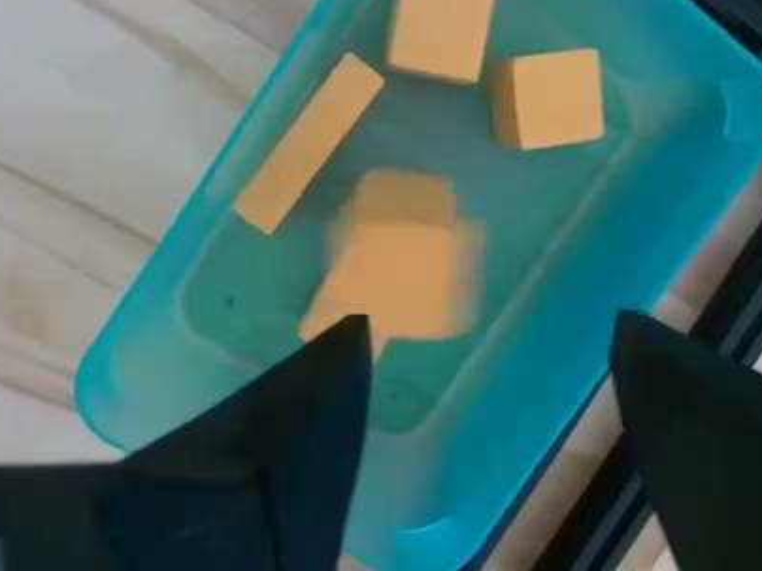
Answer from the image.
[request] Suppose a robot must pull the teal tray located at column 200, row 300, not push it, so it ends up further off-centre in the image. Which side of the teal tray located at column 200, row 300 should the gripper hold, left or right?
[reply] left
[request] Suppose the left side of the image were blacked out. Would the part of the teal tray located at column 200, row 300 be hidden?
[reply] yes
